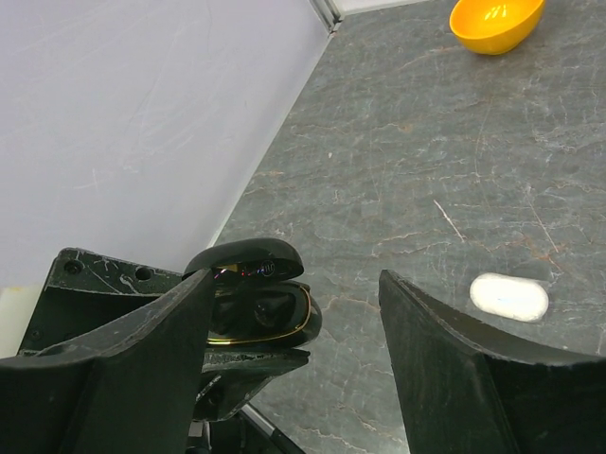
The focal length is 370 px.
[INFO] more distant of the spot at pixel (164, 355) / the spot at pixel (547, 221): spot at pixel (547, 221)
[INFO] more distant of the spot at pixel (516, 99) / the spot at pixel (215, 62): spot at pixel (215, 62)
[INFO] more distant of the spot at pixel (280, 329) / the spot at pixel (120, 173): spot at pixel (120, 173)
[INFO] depth of the spot at pixel (162, 30) (meters): 0.586
[INFO] estimated 3D distance, the spot at pixel (280, 329) to the spot at pixel (164, 355) (meters): 0.058
[INFO] line length the spot at pixel (215, 62) to the spot at pixel (516, 99) (meters): 0.491
[INFO] distance between the spot at pixel (120, 173) and the spot at pixel (547, 221) (meters): 0.593
